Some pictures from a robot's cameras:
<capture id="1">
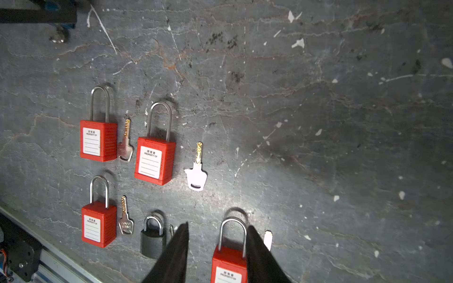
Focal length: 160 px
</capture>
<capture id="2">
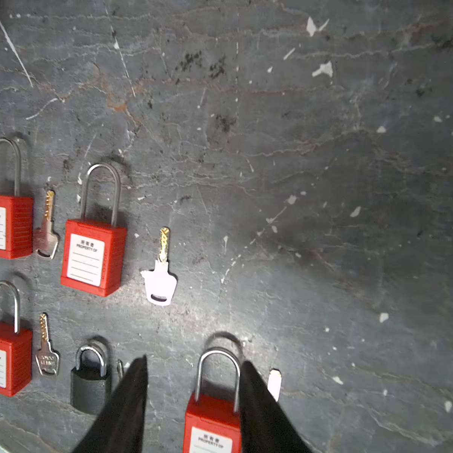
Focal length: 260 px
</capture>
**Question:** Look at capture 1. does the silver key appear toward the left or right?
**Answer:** left

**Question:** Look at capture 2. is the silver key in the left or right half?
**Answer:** left

